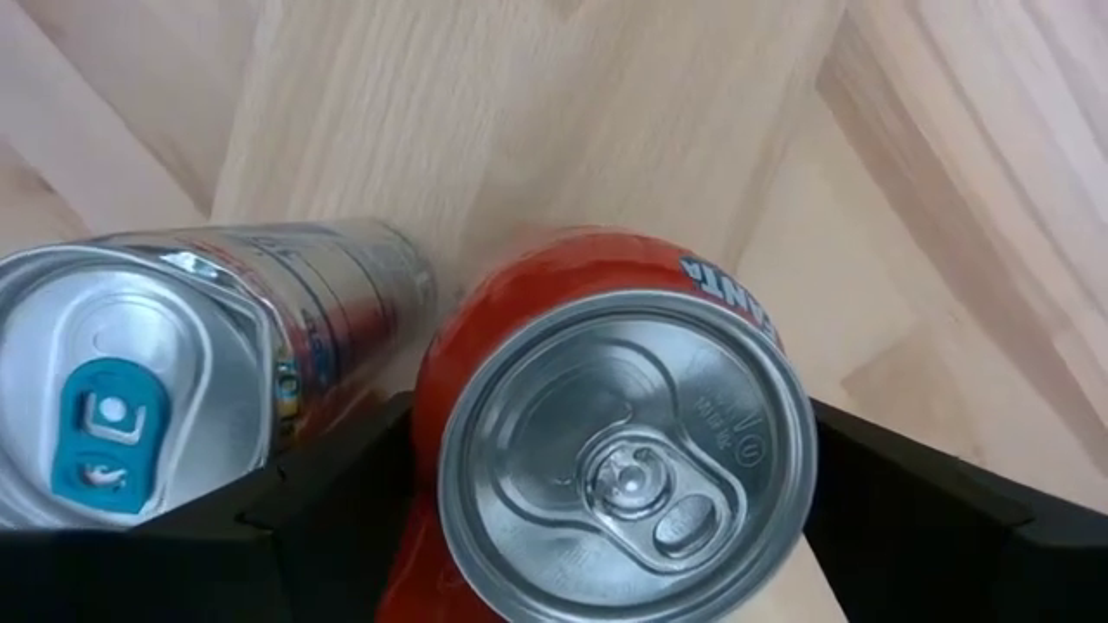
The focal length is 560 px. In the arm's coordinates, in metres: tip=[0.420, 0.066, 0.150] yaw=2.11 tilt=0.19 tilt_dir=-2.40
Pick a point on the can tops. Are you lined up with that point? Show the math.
Can tops: pixel (624, 457)
Going straight down, the gripper lands at: (605, 409)
Offset right in the image ≈ 0.001 m
Offset up in the image ≈ 0.002 m
Image right, in the arm's axes = (cos(yaw), sin(yaw)) = (cos(2.11), sin(2.11)) = (-0.513, 0.858)
Image up, in the arm's axes = (-sin(yaw), cos(yaw)) = (-0.858, -0.513)
Move = offset right * image right + offset up * image up = 0.001 * (-0.513, 0.858) + 0.002 * (-0.858, -0.513) = (-0.002, 0.000) m
New position = tip + move = (0.420, 0.066) + (-0.002, 0.000) = (0.418, 0.066) m
Distance to move = sqrt((-0.002)^2 + 0.000^2) = 0.002 m
Lined up (within 0.02 m)? 0.002 < 0.02, so yes
